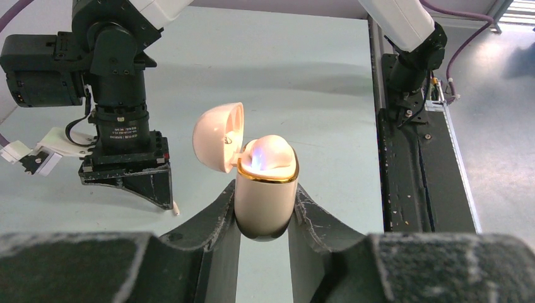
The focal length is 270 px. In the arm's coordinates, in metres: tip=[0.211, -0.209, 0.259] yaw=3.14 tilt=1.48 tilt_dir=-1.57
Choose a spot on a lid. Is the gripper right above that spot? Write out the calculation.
Lid: at (217, 130)
Going straight down, the gripper lands at: (274, 277)
Gap right in the image ≈ -0.013 m
Gap up in the image ≈ -0.014 m (measured parallel to the ground, though from here the point appears above the landing spot)
Image right, in the arm's axes = (cos(yaw), sin(yaw)) = (cos(3.14), sin(3.14)) = (-1.000, 0.002)
Image up, in the arm's axes = (-sin(yaw), cos(yaw)) = (-0.002, -1.000)
Move = gap right * image right + gap up * image up = -0.013 * (-1.000, 0.002) + (-0.014) * (-0.002, -1.000) = (0.013, 0.014) m
Goal = tip + move = (0.211, -0.209) + (0.013, 0.014) = (0.224, -0.195) m
Length of the move = sqrt(0.013^2 + 0.014^2) = 0.019 m
Lined up (within 0.02 m)? 0.019 < 0.02, so yes
